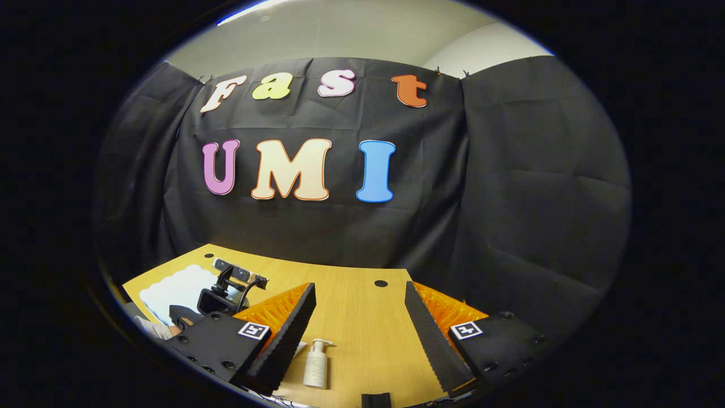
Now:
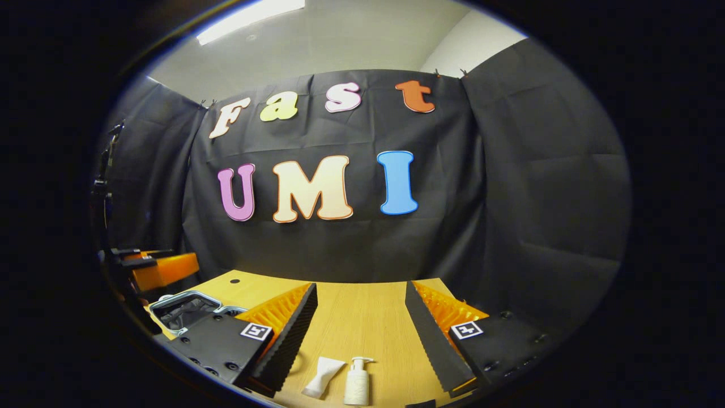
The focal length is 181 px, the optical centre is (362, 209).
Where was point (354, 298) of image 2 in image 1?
[320, 280]
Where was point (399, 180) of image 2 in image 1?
[378, 169]
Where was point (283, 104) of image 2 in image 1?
[277, 84]
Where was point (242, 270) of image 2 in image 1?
[216, 244]
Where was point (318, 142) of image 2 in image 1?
[304, 124]
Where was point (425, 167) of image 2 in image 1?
[405, 160]
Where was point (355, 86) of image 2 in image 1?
[352, 73]
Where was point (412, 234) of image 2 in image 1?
[383, 223]
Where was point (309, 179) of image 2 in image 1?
[290, 159]
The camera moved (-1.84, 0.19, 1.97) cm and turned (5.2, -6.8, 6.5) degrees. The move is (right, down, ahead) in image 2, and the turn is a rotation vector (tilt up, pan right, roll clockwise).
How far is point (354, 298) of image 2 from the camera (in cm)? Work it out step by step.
Match in image 1: (320, 280)
Lens distortion: too large to triangulate
Depth ~ 63.8 cm
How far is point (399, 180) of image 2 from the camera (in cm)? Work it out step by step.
Match in image 1: (378, 169)
Lens distortion: small
Without the rotation = (378, 169) rotated by (-5.2, 6.8, -6.5) degrees = (396, 183)
Parallax in x = 396 - 399 = -3 px, too small to triangulate
Depth ~ 80.1 cm
